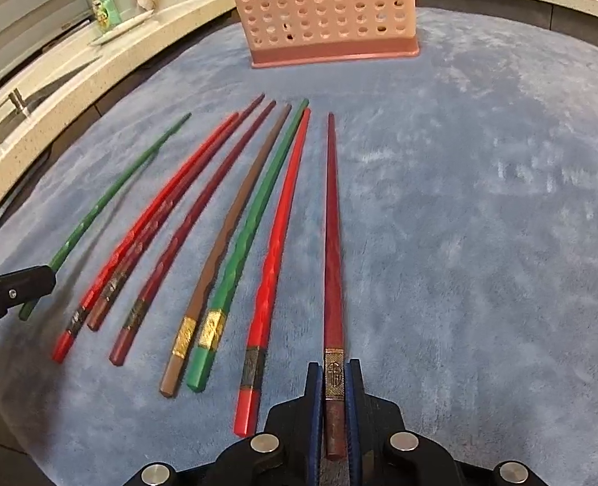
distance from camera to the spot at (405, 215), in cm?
Around 19 centimetres
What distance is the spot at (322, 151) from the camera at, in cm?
Around 24 centimetres
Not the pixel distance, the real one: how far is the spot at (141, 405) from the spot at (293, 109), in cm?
Around 24 centimetres
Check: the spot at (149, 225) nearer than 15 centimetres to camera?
No
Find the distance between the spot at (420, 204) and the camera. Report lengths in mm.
Around 188 millimetres
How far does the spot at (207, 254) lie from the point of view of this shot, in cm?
Around 20 centimetres
